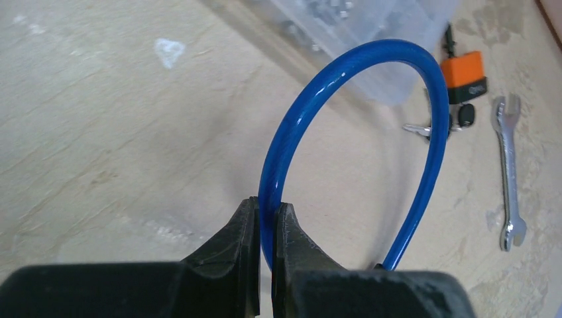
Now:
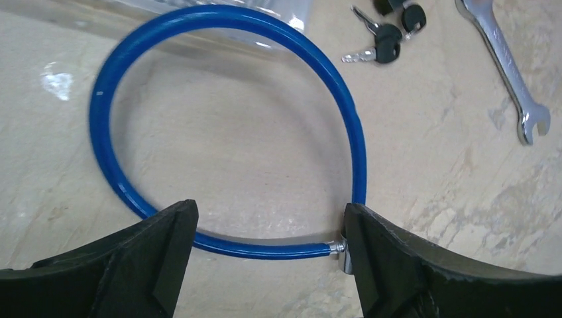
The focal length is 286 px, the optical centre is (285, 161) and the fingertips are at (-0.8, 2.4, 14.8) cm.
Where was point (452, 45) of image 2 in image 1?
[479, 147]
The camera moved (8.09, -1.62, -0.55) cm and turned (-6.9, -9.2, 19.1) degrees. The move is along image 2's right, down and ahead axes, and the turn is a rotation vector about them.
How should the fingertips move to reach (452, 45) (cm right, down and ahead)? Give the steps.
Match in image 1: (479, 147)
Lens distortion: small
Without the rotation = (479, 147) rotated by (6.9, 9.2, -19.1) degrees = (537, 26)
Disparity in x = 537 − 452 = 85 px
Pixels from centre = 537 − 285 = 252 px
Depth = (focal length × move right − pixels from centre × move ahead) ÷ disparity = (286 × 8.09 − 252 × (-0.55)) ÷ 85 = (2313.74 − (-138.6)) ÷ 85 = 2452.34 ÷ 85 = 28.9 cm
Right of the camera ≈ 17.1 cm
Down from the camera ≈ -11.9 cm
Offset = (right, down, depth) − fingertips = (17.1, -11.9, 28.9) − (-0.8, 2.4, 14.8) = (17.9, -14.3, 14.1) cm
Between the fingers? no
